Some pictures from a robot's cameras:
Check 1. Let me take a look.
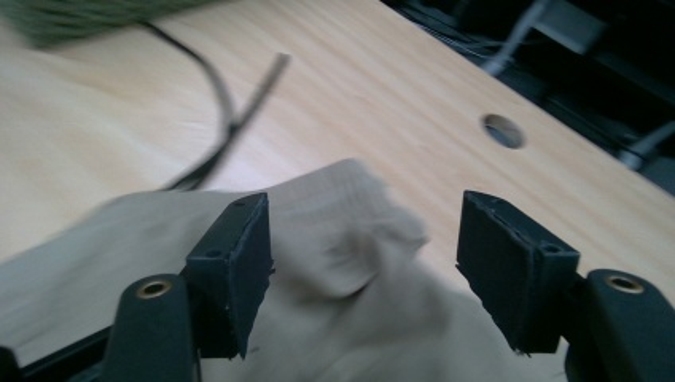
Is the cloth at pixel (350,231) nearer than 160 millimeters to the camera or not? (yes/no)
no
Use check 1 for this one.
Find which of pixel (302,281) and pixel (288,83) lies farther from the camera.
Pixel (288,83) sits farther back.
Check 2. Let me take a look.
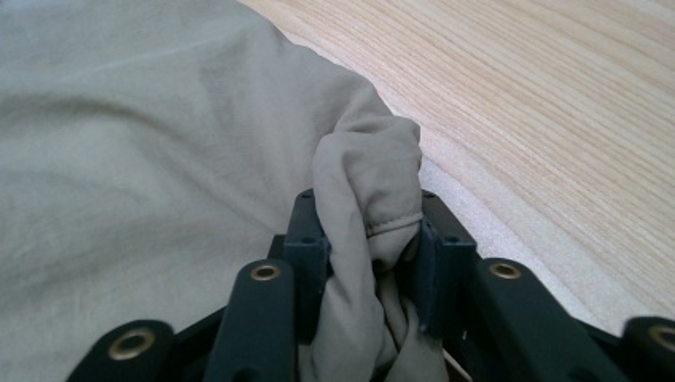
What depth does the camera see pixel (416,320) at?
81 millimeters from the camera.
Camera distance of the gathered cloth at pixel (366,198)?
Close to 84 millimeters.
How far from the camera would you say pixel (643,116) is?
128 millimeters or so.
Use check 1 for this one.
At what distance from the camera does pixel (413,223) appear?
The depth is 257 millimeters.
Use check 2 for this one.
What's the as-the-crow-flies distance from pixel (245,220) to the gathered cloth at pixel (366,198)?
About 40 millimeters apart.
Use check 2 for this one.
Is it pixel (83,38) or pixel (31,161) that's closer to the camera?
Pixel (31,161) is closer to the camera.
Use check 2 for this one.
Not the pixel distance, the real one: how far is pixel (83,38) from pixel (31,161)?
My estimate is 74 millimeters.
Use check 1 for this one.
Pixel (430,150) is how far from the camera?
310 millimeters, roughly.
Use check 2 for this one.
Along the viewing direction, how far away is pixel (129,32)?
Roughly 162 millimeters.
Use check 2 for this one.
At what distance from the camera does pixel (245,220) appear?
103 millimeters, roughly.
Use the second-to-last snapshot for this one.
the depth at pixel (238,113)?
Approximately 273 millimeters.
